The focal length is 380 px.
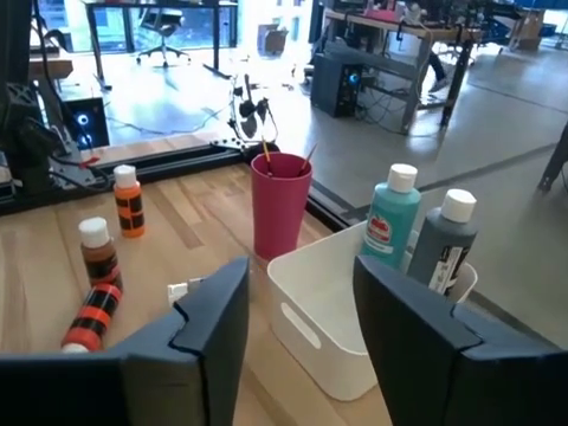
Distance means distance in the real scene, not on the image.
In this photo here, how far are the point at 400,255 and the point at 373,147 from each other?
2.77m

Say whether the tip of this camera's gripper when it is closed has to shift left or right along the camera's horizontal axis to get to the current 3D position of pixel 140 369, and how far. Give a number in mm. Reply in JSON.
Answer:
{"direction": "left", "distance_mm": 22}

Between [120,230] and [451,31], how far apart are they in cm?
322.1

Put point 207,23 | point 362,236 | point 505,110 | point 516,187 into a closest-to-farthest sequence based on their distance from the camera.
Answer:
point 362,236
point 516,187
point 505,110
point 207,23

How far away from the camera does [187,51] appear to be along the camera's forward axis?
4640mm

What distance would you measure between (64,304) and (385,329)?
43.9 cm

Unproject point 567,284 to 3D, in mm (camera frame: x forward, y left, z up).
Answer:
(1849, -1344, -340)

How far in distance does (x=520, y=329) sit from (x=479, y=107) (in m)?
3.18

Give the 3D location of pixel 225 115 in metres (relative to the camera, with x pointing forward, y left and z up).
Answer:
(3.358, 0.515, 0.857)

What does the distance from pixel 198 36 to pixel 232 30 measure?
1.455 feet

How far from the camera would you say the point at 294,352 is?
0.39 metres

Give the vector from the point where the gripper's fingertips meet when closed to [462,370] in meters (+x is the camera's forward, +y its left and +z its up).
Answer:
(-0.048, -0.021, -0.008)

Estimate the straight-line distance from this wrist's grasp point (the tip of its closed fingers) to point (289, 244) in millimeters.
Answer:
409

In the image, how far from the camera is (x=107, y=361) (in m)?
0.04

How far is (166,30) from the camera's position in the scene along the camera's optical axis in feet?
13.90

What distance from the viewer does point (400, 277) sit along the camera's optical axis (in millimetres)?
91

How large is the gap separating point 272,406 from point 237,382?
0.975 feet

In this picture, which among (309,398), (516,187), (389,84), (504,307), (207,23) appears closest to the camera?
(309,398)

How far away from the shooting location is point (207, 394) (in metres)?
0.06

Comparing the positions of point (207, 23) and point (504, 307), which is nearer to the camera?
point (504, 307)

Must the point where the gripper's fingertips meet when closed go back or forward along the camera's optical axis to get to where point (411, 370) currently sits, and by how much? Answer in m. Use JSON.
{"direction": "back", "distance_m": 0.032}

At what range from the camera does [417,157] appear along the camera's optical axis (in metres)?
2.97

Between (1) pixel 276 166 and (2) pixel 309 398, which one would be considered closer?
(2) pixel 309 398

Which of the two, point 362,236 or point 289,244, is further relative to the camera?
point 289,244

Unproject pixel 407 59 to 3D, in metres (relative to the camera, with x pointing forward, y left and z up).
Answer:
(3.267, -1.047, 1.300)

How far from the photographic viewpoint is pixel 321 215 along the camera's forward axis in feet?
2.01

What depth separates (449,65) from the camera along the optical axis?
139.03 inches
